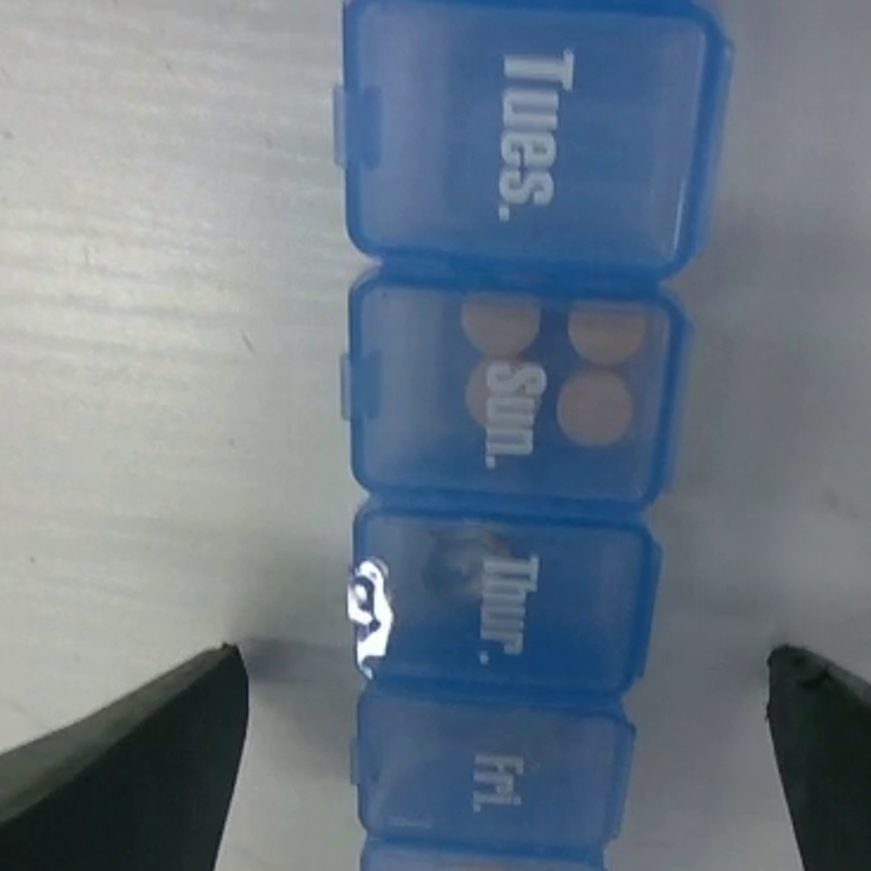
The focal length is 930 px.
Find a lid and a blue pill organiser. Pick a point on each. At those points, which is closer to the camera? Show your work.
Lid: at (453, 768), depth: about 13.2 cm
Blue pill organiser: at (536, 128), depth: about 9.5 cm
Compare the depths: 9.5 < 13.2
Closer: blue pill organiser
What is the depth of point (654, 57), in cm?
9.2
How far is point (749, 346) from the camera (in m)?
0.127
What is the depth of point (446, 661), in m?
0.124
